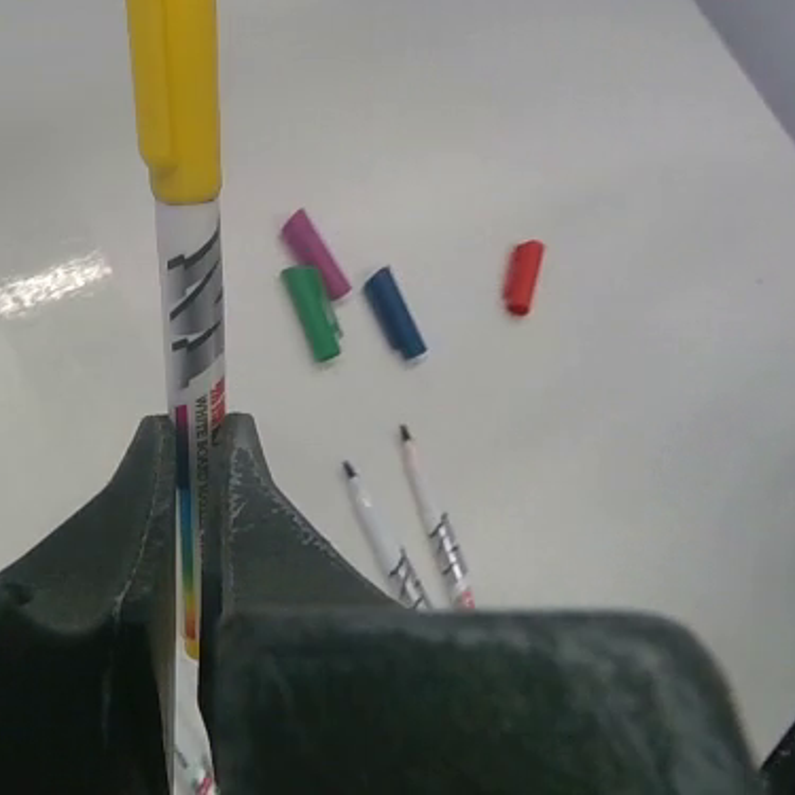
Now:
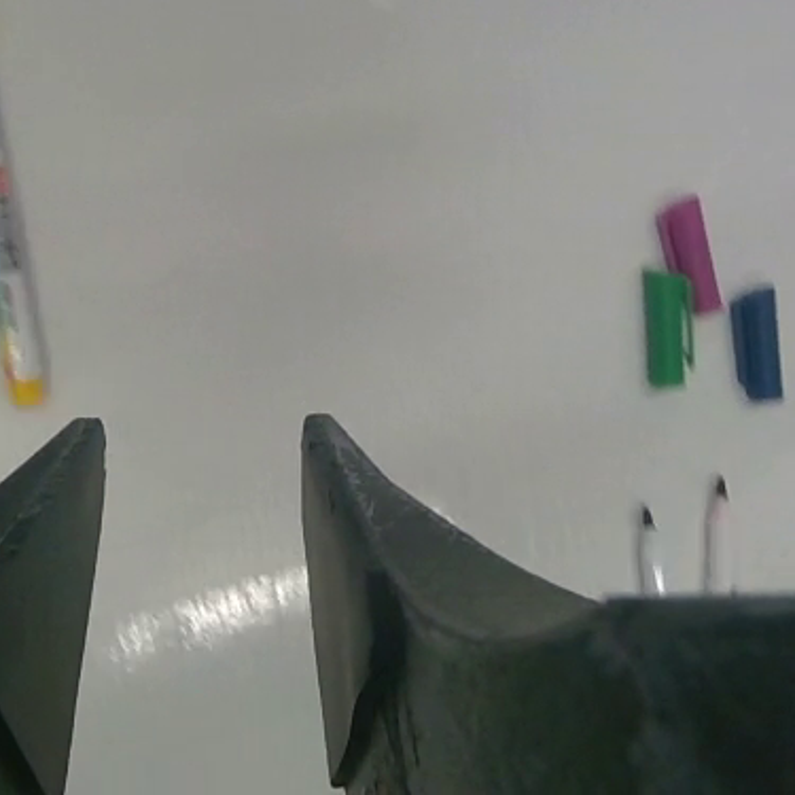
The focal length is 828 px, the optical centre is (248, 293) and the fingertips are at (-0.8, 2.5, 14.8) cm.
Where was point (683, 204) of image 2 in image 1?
[296, 219]
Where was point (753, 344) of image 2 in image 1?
[390, 314]
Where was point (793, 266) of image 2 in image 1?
[402, 254]
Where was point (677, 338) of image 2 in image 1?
[324, 319]
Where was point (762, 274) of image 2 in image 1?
[379, 264]
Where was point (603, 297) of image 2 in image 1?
[255, 300]
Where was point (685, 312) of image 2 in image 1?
[324, 299]
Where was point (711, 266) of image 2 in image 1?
[333, 261]
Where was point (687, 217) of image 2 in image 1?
[302, 228]
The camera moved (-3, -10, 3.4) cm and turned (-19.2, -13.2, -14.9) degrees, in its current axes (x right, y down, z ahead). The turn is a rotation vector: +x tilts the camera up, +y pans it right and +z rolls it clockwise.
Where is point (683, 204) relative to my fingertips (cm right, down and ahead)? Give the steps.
Same point in image 1: (296, 219)
Lens distortion: small
Corrected for the turn = (296, 219) rotated by (19.2, 13.2, 14.9) degrees = (567, -45)
Parallax in y = -45 - 204 = -249 px
Pixels from centre = -45 - 293 = -338 px
Depth = (focal length · move down - pixels from centre · move ahead) / parallax = (828 · (-10) - (-338) · 3.4) / (-249) = (-8280 - (-1149.2)) / (-249) = -7130.8 / (-249) = 28.6 cm
Right of the camera ≈ 15.2 cm
Down from the camera ≈ -3.1 cm
From the fingertips = (right, down, depth) - fingertips = (15.2, -3.1, 28.6) - (-0.8, 2.5, 14.8) = (16.0, -5.6, 13.8) cm
Would closing now pinch that exact spot? no
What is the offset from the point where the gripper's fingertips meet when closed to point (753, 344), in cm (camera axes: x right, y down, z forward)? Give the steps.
Same point in image 1: (390, 314)
Lens distortion: small
Corrected for the turn = (390, 314) rotated by (19.2, 13.2, 14.9) degrees = (636, 90)
Parallax in y = 90 - 344 = -254 px
Pixels from centre = 90 - 293 = -203 px
Depth = (focal length · move down - pixels from centre · move ahead) / parallax = (828 · (-10) - (-203) · 3.4) / (-254) = (-8280 - (-690.2)) / (-254) = -7589.8 / (-254) = 29.9 cm
Right of the camera ≈ 18.5 cm
Down from the camera ≈ 1.9 cm
From the fingertips = (right, down, depth) - fingertips = (18.5, 1.9, 29.9) - (-0.8, 2.5, 14.8) = (19.3, -0.6, 15.1) cm
Would closing now pinch that exact spot? no
